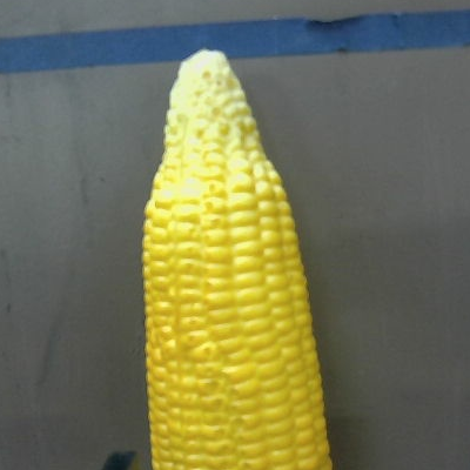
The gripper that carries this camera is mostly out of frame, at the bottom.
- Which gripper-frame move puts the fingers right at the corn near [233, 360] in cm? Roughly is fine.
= 2 left, 4 up, 2 back
